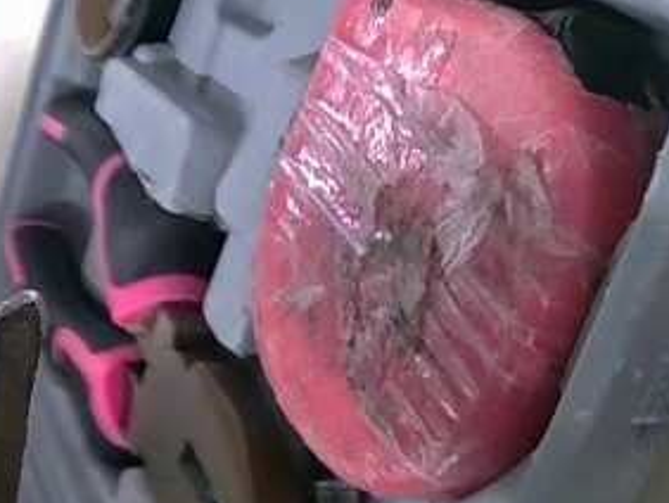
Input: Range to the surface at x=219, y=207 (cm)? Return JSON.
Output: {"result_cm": 16.7}
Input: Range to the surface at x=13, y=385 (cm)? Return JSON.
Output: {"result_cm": 9.0}
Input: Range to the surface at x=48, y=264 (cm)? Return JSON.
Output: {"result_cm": 21.9}
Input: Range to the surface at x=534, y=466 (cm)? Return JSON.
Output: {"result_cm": 8.5}
